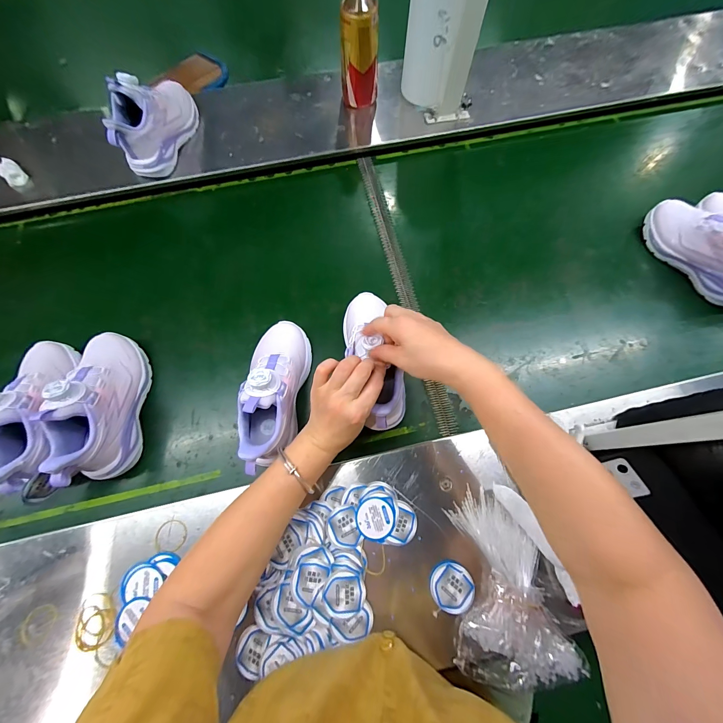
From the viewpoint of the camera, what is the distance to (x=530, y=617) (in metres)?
0.328

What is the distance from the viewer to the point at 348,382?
1.094 feet

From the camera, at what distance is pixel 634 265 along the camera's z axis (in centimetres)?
55.2

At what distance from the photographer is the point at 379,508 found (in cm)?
38.4

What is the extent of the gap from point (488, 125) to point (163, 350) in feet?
2.448

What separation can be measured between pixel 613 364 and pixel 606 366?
1.2 centimetres

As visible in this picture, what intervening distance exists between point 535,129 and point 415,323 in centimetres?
62.8

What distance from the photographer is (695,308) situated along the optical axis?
0.524 meters

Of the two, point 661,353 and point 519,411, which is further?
point 661,353

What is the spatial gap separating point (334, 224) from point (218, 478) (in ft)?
1.510

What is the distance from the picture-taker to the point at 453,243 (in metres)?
0.555

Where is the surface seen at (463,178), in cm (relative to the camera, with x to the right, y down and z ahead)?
(19.8, -35.6, 59.5)

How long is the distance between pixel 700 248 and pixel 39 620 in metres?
1.034

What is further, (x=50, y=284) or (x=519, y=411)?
(x=50, y=284)

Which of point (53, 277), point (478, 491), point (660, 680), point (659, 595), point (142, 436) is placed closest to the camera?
point (660, 680)

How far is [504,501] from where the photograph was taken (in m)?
0.369

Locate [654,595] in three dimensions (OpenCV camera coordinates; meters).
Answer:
(0.197, 0.157, 0.206)

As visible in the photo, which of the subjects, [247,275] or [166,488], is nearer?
[166,488]

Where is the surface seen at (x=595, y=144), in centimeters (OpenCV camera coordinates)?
(47.3, -43.9, 62.0)

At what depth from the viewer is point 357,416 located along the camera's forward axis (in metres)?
0.333

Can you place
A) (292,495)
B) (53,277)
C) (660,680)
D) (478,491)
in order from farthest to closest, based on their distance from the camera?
(53,277), (478,491), (292,495), (660,680)

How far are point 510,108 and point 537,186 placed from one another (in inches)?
7.22

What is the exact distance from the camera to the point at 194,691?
223mm
